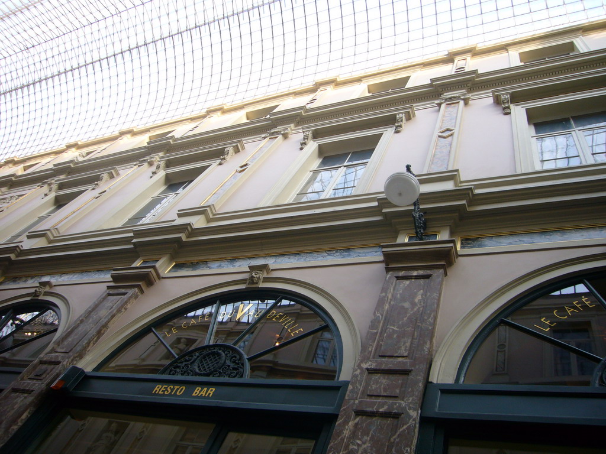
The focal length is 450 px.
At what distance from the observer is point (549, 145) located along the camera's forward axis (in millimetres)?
8953

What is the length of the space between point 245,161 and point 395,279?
732cm

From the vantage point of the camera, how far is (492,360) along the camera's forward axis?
4.84 meters

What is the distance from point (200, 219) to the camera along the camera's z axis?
9375mm

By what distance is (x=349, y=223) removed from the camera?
24.8ft

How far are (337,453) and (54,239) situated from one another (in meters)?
10.4

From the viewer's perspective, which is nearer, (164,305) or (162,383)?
(162,383)

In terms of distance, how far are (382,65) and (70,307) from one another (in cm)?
1441

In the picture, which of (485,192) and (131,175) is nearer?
(485,192)

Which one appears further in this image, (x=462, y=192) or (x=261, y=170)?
(x=261, y=170)

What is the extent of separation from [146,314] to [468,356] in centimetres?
521

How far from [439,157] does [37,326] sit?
27.9 ft

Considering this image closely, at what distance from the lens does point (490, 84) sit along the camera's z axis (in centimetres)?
1159

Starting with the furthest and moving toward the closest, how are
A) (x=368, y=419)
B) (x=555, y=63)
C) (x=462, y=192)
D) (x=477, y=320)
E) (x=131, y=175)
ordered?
(x=131, y=175) > (x=555, y=63) > (x=462, y=192) > (x=477, y=320) > (x=368, y=419)

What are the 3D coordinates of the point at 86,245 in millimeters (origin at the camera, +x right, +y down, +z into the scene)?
(-5001, 430, 10484)

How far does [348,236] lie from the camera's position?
757 cm

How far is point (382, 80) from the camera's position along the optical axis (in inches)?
645

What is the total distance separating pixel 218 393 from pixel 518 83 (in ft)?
33.1

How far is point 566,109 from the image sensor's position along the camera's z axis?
9.91 meters

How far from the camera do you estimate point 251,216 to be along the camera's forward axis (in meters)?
9.16

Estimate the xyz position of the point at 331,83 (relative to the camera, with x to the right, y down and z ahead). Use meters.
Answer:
(1.08, -5.49, 17.39)

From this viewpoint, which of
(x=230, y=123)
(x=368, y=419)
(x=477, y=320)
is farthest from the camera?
(x=230, y=123)

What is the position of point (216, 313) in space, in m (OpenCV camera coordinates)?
(-1.38, 1.39, 7.29)
